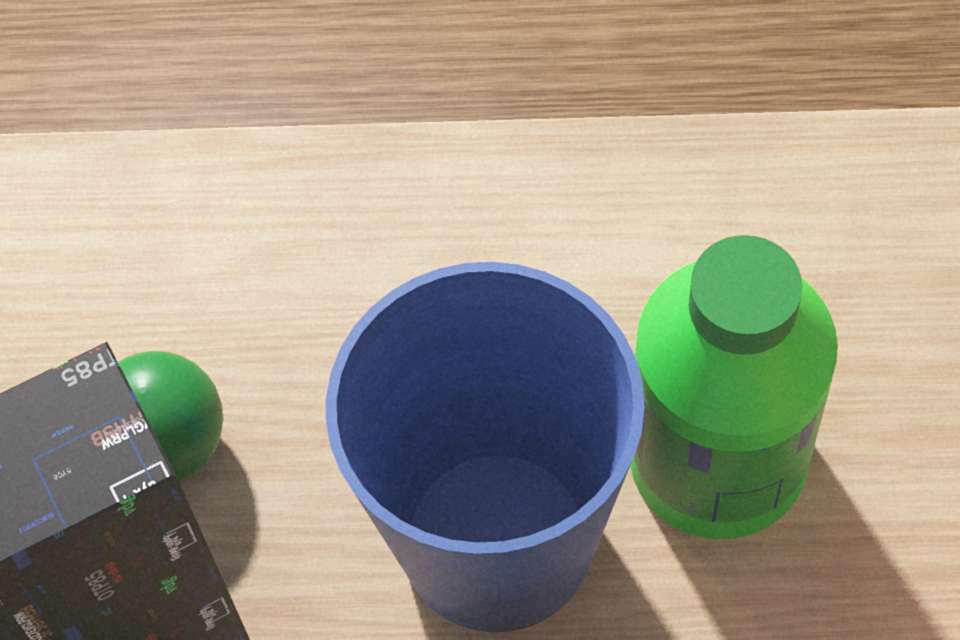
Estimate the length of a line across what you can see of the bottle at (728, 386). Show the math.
True span ~ 5.2 cm
Edge pixels: (643, 383), (828, 391)
Span in the image = sqrt((828 - 643)**2 + (391 - 383)**2) = 185 px
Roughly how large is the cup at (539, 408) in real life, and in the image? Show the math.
True span ~ 8.5 cm
Edge pixels: (370, 517), (631, 350)
Span in the image = sqrt((631 - 370)**2 + (517 - 350)**2) = 310 px
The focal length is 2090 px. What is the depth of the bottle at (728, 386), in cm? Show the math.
Depth = focal length * true span / span in the image = 2090 * 5.2 / 185 = 58.7 cm
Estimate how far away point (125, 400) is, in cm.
49.9
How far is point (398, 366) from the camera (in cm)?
60.3
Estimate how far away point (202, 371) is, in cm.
65.8
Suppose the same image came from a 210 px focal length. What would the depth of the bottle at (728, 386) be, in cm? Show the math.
Depth = focal length * true span / span in the image = 210 * 5.2 / 185 = 5.9 cm
